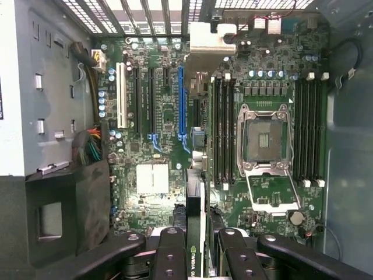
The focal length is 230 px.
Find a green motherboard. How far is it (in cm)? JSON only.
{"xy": [152, 175], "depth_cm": 32.1}
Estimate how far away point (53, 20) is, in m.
0.22
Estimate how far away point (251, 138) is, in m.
0.32
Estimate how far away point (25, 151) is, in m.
0.18
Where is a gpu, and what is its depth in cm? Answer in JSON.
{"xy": [196, 204], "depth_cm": 13.2}
